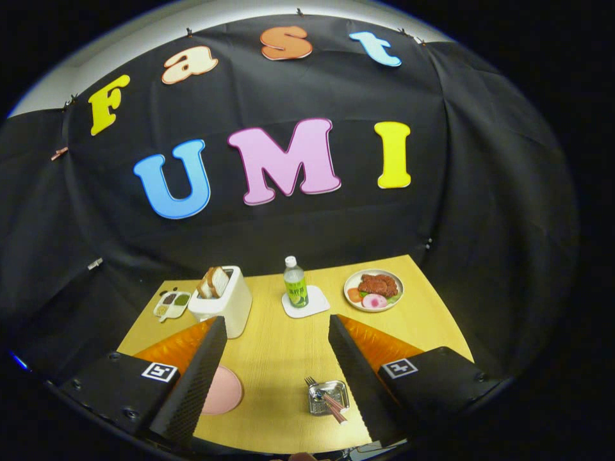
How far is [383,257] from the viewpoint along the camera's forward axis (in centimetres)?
95.7

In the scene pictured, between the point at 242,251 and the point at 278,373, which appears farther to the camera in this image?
the point at 242,251

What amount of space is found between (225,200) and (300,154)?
1.119 ft

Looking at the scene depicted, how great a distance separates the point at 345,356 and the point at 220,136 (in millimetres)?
786

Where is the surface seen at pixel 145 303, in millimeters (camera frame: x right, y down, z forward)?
(-918, 480, 874)

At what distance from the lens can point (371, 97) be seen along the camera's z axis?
619 mm

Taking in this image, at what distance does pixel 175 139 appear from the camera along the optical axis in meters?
0.61

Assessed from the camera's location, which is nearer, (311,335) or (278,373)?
(278,373)

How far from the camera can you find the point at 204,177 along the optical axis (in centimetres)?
69.9

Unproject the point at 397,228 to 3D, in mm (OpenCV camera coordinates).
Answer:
(411, -12, 896)

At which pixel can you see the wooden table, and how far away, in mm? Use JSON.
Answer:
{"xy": [273, 358], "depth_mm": 461}

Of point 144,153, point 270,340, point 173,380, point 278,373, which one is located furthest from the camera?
point 144,153

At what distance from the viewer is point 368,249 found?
927mm

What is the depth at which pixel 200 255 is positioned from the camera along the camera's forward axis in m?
0.85

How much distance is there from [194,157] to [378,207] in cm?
76.1

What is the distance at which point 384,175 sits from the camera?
2.537 ft

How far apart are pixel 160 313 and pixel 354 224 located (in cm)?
90.8

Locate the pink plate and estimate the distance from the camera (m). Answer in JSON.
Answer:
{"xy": [223, 390], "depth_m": 0.343}

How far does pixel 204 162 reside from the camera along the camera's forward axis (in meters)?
0.67

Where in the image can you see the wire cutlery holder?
[328,397]
